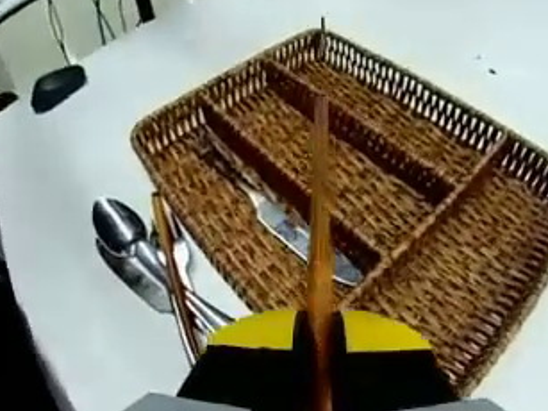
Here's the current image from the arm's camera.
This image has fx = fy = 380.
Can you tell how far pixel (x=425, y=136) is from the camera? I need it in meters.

0.350 meters

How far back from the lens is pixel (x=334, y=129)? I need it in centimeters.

36.0 centimeters

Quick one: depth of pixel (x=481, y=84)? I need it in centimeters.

39.2 centimeters

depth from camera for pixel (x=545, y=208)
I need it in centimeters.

28.1 centimeters

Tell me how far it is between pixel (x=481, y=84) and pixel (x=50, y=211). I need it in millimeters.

524 millimeters

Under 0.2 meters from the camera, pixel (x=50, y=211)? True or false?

false

